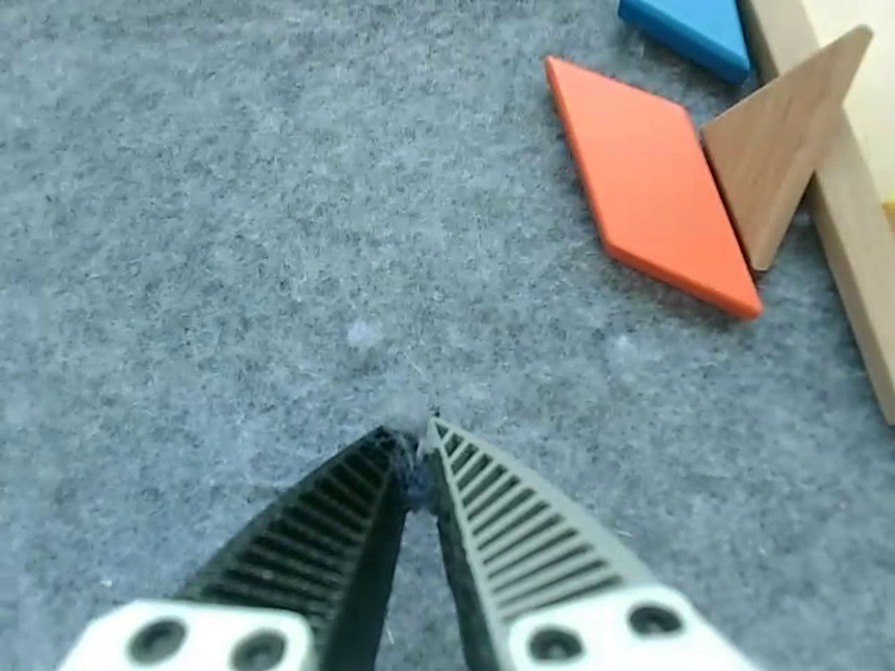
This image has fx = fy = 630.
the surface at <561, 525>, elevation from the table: 0.047 m
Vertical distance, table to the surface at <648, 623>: 0.062 m
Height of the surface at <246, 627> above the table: 0.074 m
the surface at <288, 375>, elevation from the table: 0.000 m
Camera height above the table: 0.147 m
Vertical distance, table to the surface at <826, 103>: 0.019 m
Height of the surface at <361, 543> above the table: 0.050 m
